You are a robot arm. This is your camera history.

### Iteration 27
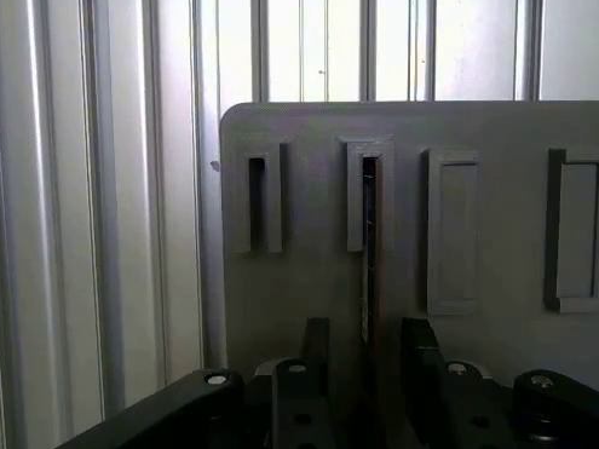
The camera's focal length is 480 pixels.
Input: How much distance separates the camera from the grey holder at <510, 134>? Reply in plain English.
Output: Maybe 0.164 m.

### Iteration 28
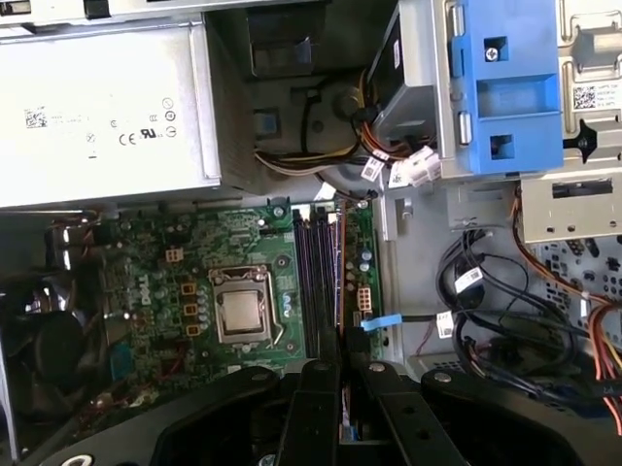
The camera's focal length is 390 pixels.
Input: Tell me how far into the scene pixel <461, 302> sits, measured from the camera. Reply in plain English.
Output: Roughly 0.323 m from the viewpoint.
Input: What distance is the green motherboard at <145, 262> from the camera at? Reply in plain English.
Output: Approximately 0.332 m.
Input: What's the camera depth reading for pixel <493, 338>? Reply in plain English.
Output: Somewhere near 0.335 m.

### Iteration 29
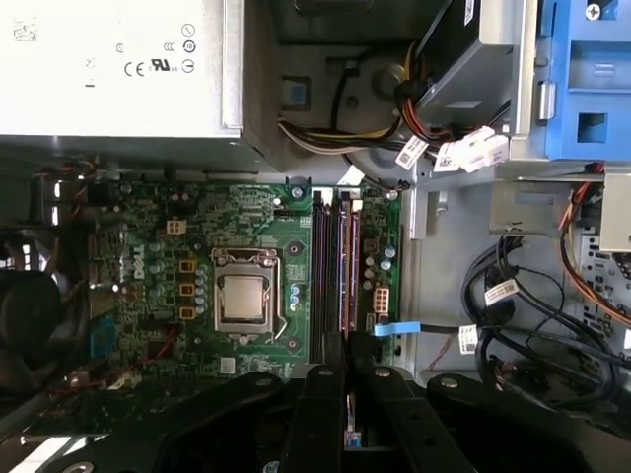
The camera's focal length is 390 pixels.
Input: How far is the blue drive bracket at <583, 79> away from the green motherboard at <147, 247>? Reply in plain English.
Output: Roughly 0.289 m in a straight line.
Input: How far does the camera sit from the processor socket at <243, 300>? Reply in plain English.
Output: About 0.300 m.

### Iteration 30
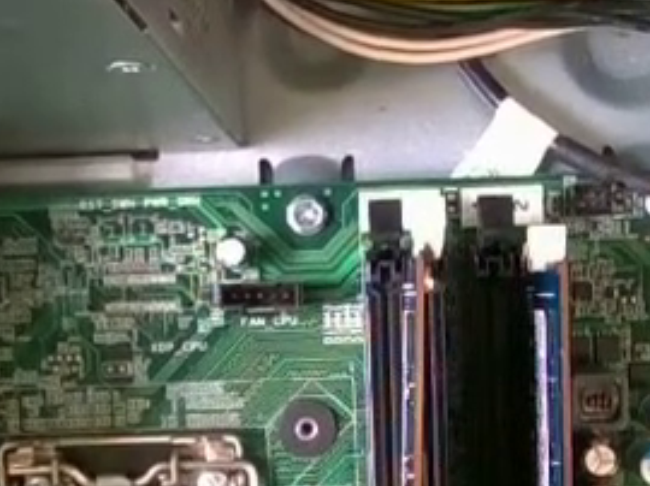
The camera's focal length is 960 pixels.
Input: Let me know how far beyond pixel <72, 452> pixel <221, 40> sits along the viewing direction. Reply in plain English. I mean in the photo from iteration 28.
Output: 0.136 m more distance.
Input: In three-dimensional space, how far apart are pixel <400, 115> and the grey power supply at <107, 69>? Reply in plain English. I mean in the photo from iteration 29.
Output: 0.187 m or so.
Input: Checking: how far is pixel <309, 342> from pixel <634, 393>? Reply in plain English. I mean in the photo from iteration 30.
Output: I get 0.066 m.
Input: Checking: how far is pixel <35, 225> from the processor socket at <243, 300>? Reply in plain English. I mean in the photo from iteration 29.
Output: My estimate is 0.143 m.
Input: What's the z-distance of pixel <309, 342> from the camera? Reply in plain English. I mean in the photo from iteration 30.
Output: Approximately 0.193 m.
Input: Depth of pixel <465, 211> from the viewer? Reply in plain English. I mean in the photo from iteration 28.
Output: That's 0.285 m.
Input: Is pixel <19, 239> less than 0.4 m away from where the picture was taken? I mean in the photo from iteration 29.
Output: Yep.
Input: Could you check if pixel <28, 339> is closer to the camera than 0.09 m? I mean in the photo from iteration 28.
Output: Nope.
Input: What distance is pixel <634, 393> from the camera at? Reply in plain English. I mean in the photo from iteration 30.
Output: 0.188 m.
